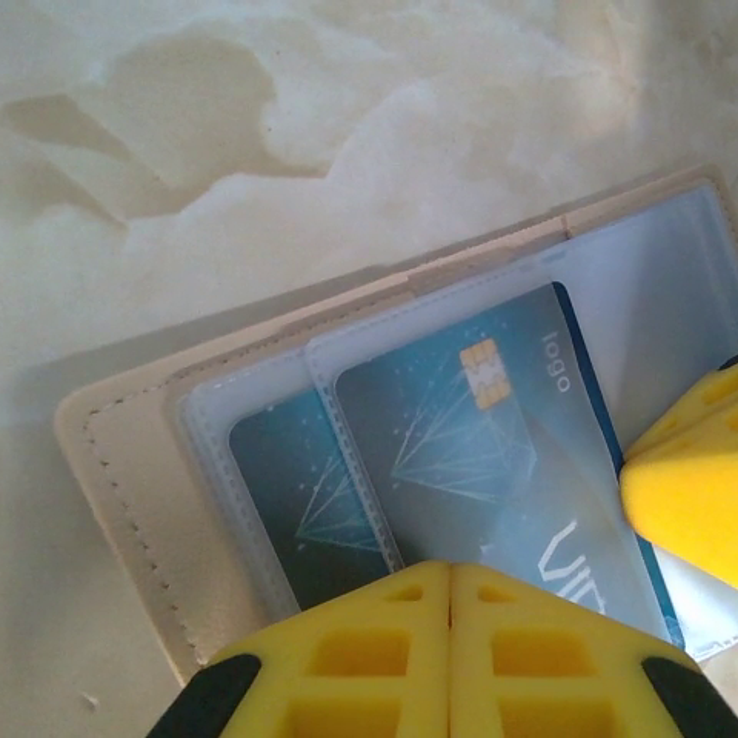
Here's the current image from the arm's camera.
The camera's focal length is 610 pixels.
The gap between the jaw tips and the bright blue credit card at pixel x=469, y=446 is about 1 inch.
